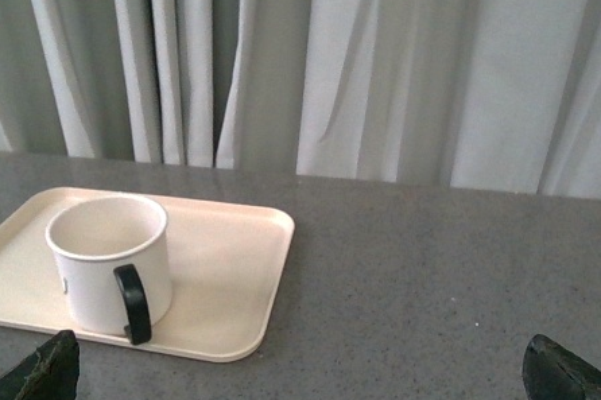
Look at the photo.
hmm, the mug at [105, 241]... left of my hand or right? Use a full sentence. Measured against the claw, the mug at [105, 241] lies left.
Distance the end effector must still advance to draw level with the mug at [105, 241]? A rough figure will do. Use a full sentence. Ignoring sideways offset, the mug at [105, 241] is ahead of the fingertips along the tool axis by 0.33 metres.
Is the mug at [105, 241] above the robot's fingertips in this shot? Yes.
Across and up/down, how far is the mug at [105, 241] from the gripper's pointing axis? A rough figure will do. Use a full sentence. To line the gripper up with the mug at [105, 241] in its own frame, it should move 0.14 metres to the left and 0.18 metres down.
